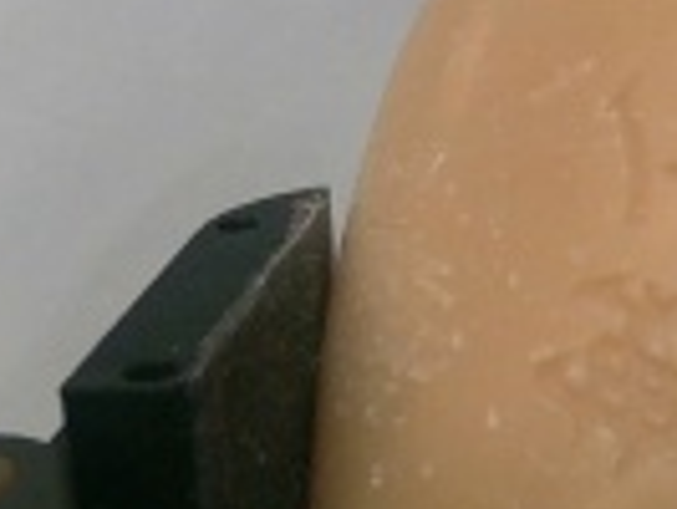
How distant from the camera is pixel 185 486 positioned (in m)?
0.076

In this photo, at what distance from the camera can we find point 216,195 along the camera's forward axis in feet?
0.624

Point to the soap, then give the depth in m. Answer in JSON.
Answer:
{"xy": [674, 374], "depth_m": 0.074}

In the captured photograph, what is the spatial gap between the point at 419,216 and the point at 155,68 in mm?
120

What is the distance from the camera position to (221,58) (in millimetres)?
198

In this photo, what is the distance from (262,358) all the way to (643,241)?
0.100ft

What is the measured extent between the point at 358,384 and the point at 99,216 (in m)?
0.114

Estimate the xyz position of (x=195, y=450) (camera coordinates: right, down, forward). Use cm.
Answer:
(-0.9, 1.3, 7.6)

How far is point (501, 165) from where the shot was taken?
0.086 meters

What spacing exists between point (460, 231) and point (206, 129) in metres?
0.115

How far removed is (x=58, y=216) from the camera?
19.6 cm

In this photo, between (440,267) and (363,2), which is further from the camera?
(363,2)

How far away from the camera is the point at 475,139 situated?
0.290 feet

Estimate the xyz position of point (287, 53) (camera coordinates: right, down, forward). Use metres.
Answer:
(-0.008, -0.034, 0.196)

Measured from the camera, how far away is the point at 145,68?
0.658ft

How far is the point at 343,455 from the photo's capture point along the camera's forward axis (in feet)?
0.288

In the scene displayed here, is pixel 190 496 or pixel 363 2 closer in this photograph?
pixel 190 496

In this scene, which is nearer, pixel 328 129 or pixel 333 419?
pixel 333 419
